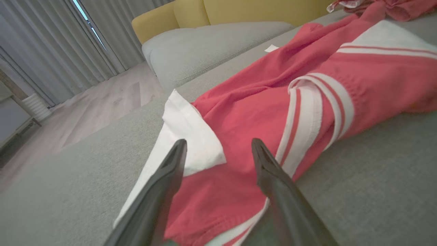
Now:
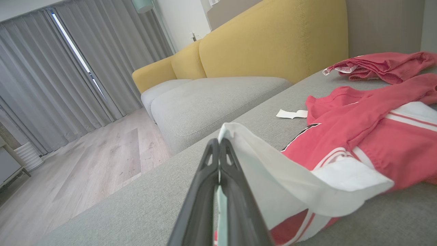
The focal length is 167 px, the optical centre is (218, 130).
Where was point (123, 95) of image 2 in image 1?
[124, 47]
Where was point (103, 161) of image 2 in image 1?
[107, 112]
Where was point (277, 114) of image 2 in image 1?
[266, 49]
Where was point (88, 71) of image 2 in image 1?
[86, 18]
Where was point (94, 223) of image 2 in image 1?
[82, 147]
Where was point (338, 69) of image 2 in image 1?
[343, 3]
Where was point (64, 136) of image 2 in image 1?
[69, 89]
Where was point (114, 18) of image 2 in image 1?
out of view
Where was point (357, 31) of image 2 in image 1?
out of view
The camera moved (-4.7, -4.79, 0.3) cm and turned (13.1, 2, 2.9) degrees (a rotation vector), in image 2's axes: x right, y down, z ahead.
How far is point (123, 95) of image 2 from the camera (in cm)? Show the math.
Match in image 1: (124, 47)
Lens distortion: small
Without the rotation = (124, 47) rotated by (-13.1, -2, -2.9) degrees = (121, 94)
Parallax in x = 121 − 123 = -2 px, too small to triangulate
Estimated depth ≈ 314.8 cm
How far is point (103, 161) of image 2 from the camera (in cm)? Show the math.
Match in image 1: (107, 112)
Lens distortion: small
Without the rotation = (107, 112) rotated by (-13.1, -2, -2.9) degrees = (98, 156)
Parallax in x = 98 − 103 = -5 px, too small to triangulate
Estimated depth ≈ 153.7 cm
